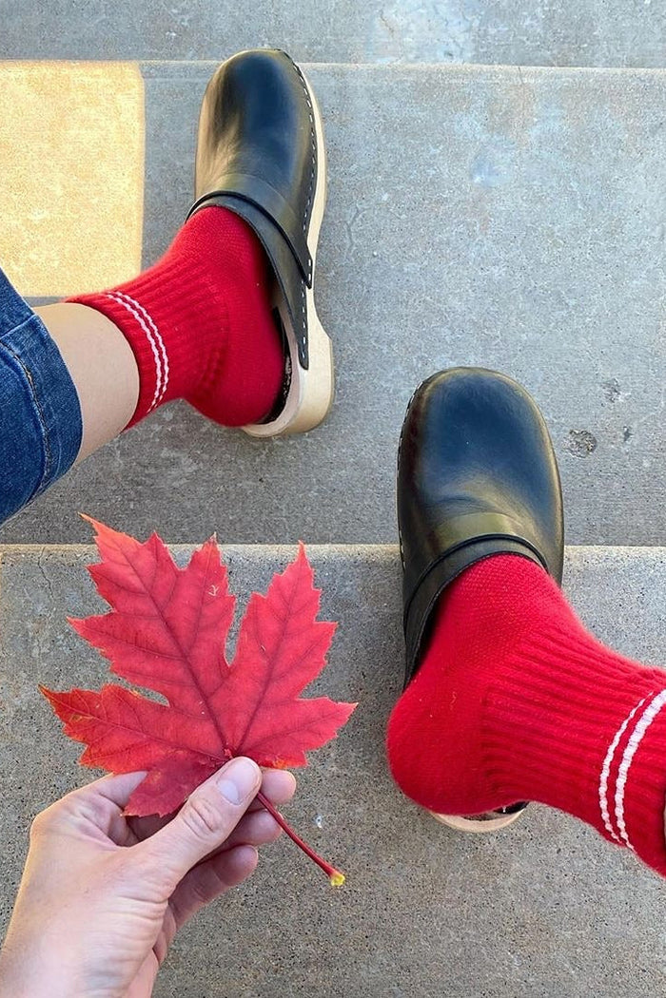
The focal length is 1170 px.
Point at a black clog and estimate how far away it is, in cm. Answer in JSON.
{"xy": [473, 499], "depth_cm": 68.2}
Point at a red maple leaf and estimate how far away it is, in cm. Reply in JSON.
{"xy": [196, 670], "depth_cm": 47.2}
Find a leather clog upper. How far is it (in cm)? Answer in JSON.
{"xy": [263, 163], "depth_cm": 75.6}
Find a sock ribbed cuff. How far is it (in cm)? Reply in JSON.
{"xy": [150, 327], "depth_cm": 63.6}
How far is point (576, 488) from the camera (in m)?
0.758
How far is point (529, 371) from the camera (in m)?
0.764
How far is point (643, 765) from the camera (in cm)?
51.4
